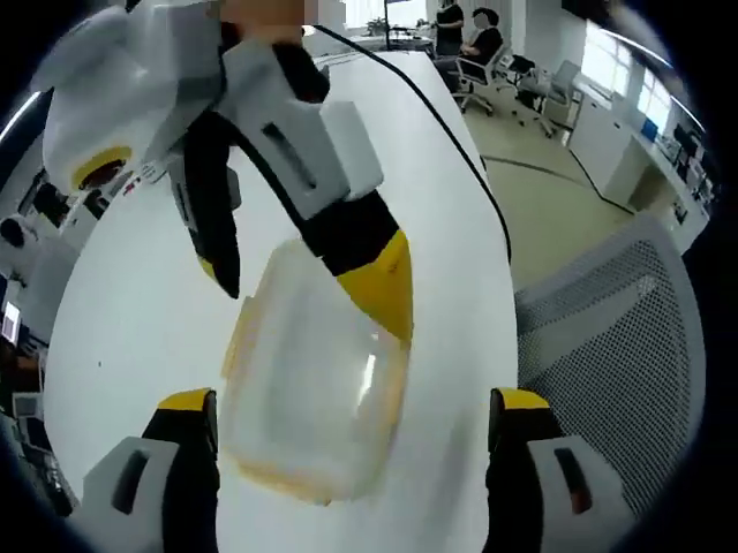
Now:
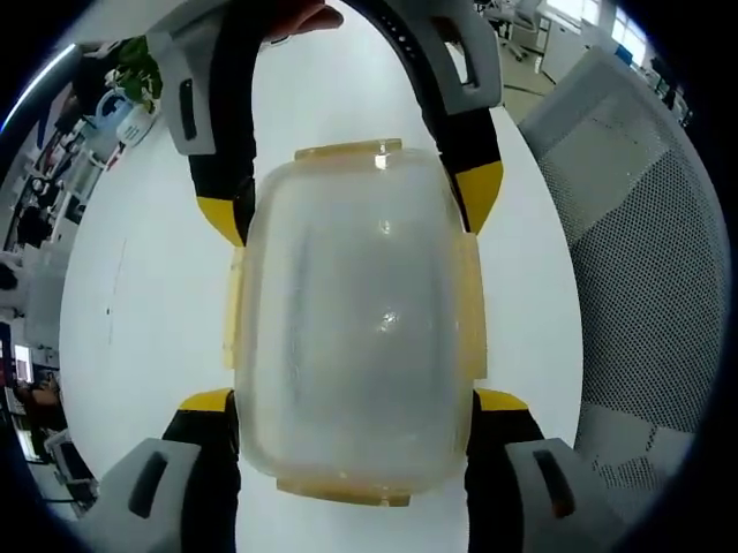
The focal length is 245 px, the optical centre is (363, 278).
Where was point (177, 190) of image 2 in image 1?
[169, 285]
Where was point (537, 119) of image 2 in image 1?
[539, 294]
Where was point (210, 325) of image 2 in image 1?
hidden
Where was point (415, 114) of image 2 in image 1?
hidden
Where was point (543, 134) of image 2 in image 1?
[540, 312]
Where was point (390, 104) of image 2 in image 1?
hidden
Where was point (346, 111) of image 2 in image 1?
hidden
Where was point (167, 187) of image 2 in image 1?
[162, 273]
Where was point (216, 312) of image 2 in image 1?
hidden
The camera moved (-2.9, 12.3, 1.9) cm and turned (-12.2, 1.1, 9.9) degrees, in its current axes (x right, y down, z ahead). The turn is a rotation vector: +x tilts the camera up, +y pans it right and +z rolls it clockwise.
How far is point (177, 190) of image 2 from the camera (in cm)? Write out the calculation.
Same point in image 1: (169, 285)
Lens distortion: too large to triangulate
Depth by eye ~ 24.9 cm
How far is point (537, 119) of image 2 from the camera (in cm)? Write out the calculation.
Same point in image 1: (539, 294)
Lens distortion: too large to triangulate
Depth by eye ~ 17.5 cm
